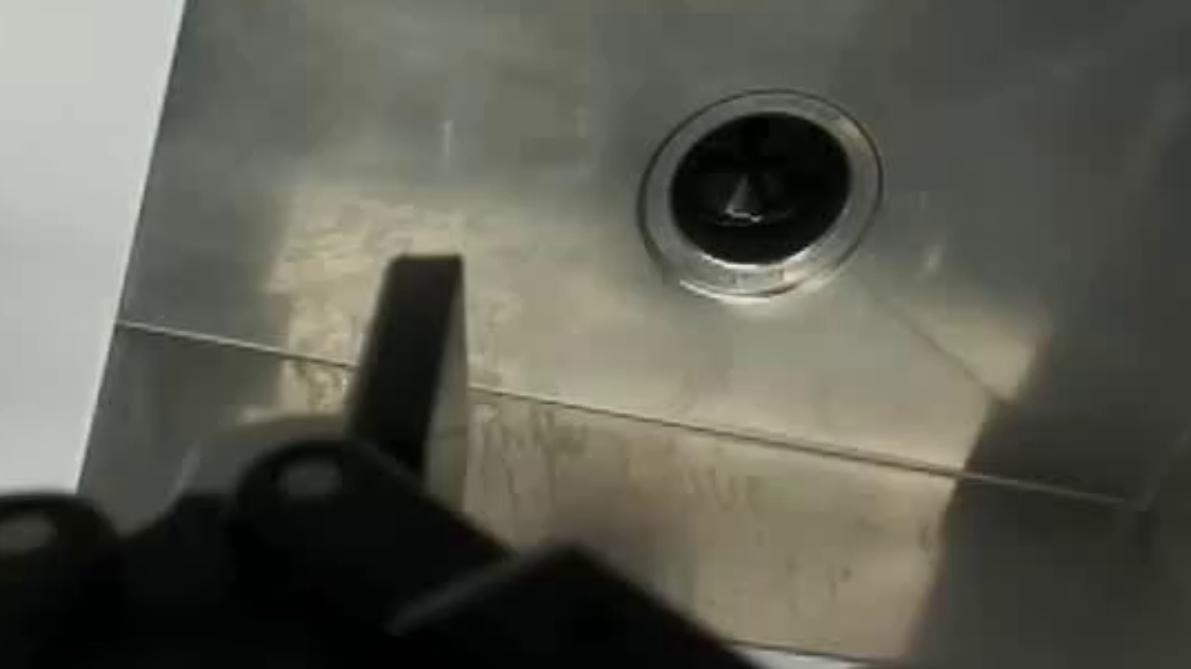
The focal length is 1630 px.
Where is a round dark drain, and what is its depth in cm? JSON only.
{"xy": [763, 172], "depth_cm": 77.7}
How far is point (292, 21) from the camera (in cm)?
70.5
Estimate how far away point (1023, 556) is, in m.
0.87
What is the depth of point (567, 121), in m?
0.75
